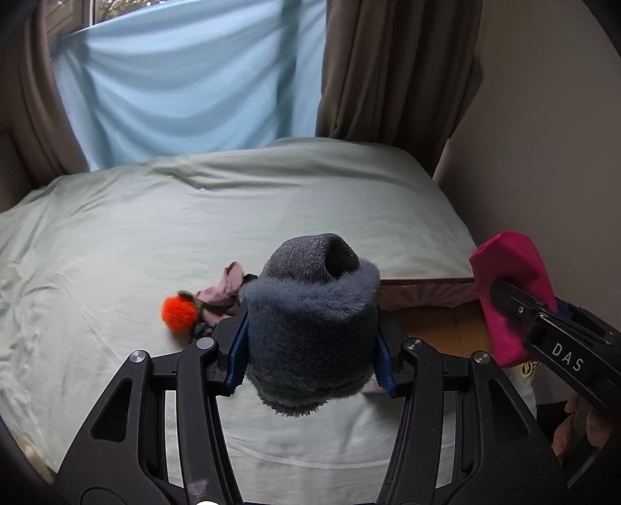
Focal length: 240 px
| viewer distance to the spot at 457,336 | 0.373 m |
| the spot at 512,287 or the spot at 188,182 farther away | The spot at 188,182 |
| the spot at 200,175 / the spot at 278,181 distance | 0.224 m |
| the spot at 351,199 z-depth | 0.604 m |
